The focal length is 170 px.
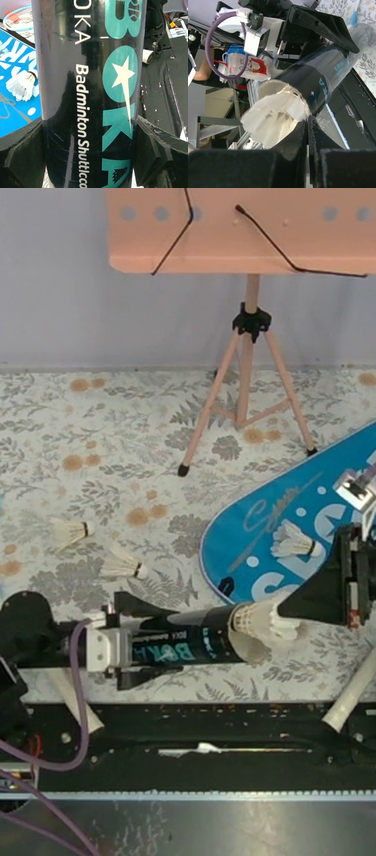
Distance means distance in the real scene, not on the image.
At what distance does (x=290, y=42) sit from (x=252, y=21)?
0.269 feet

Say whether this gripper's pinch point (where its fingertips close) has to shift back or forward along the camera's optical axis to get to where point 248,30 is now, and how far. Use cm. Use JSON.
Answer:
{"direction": "forward", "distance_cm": 11.6}

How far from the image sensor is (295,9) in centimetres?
25.1

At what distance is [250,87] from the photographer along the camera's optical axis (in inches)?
42.16

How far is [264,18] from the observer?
0.927ft

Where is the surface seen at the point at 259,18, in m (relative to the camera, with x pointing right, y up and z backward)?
(-0.032, 0.113, -0.262)

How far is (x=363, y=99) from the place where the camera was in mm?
425

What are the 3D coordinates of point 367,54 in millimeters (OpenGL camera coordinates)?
(238, 110, -439)

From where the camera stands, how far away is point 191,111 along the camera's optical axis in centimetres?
229.8

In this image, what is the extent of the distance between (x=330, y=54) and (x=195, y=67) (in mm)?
576

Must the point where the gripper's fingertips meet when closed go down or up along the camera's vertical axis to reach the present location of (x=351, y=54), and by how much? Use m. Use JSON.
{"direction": "up", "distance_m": 0.085}

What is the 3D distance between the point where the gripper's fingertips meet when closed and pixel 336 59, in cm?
11.5

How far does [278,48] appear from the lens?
0.319m

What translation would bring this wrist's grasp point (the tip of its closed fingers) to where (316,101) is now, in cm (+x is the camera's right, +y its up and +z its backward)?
(0.9, 1.3, -1.3)

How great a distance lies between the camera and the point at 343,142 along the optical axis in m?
0.452

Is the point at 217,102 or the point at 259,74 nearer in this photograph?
the point at 259,74

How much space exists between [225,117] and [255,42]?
3.212 meters

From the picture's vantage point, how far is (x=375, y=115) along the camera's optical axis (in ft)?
1.279

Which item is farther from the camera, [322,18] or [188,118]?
[188,118]

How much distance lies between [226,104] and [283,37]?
3.254m

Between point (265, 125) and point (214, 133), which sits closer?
point (265, 125)

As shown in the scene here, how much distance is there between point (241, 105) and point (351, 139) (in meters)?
2.675

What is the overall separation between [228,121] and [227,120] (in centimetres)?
2.1

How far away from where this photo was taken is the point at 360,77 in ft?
1.470

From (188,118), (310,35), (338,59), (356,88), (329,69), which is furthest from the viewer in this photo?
(188,118)

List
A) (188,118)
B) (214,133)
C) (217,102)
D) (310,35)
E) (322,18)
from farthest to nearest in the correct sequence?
(217,102) → (214,133) → (188,118) → (310,35) → (322,18)

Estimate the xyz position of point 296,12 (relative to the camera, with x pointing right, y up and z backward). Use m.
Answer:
(0.022, 0.121, -0.253)
